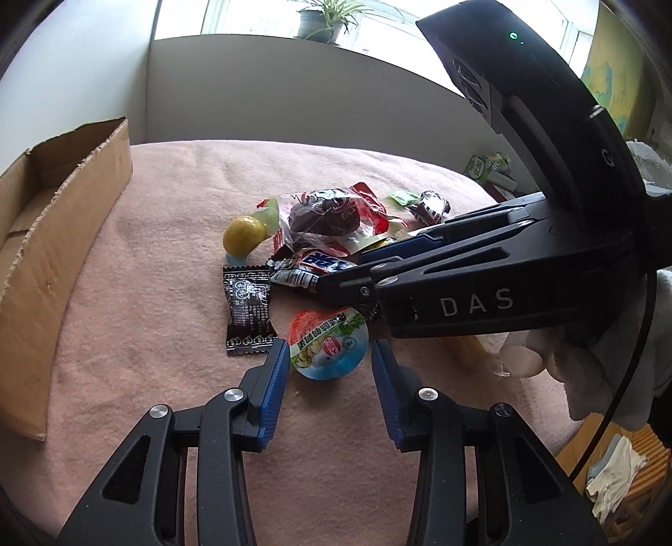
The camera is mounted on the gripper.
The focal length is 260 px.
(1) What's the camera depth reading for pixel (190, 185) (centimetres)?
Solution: 20
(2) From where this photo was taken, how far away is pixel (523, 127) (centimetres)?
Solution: 5
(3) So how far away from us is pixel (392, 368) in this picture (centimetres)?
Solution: 9
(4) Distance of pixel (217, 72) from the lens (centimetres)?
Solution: 46
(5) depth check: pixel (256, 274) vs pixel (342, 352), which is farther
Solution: pixel (256, 274)
